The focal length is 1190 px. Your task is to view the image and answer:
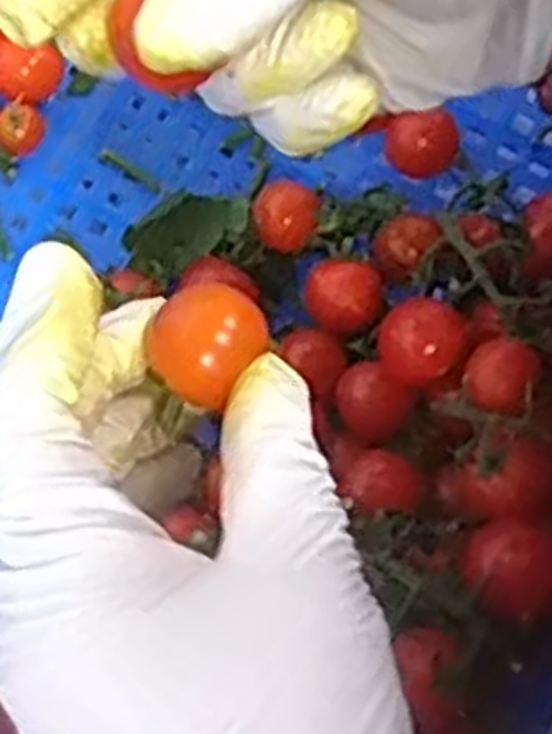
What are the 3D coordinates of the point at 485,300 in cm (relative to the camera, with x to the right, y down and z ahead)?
(6.7, -2.2, 38.9)

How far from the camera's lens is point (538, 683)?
36.4cm

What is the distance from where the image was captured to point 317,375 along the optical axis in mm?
411

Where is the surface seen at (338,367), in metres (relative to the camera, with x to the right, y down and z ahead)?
(0.021, 0.000, 0.412)

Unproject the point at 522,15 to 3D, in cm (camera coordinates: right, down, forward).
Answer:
(5.5, -7.9, 26.6)

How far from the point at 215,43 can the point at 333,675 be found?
12.7 cm

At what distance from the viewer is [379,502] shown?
38.1 centimetres

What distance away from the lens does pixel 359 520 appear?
1.225 ft

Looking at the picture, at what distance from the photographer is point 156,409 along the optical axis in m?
0.263

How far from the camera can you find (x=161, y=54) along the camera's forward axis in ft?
0.806

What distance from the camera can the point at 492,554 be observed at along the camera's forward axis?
342 millimetres

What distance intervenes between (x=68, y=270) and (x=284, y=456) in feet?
0.187

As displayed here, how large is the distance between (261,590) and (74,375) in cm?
5.3

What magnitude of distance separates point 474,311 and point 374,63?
121 mm

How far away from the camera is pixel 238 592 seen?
212mm

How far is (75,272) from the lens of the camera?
238mm
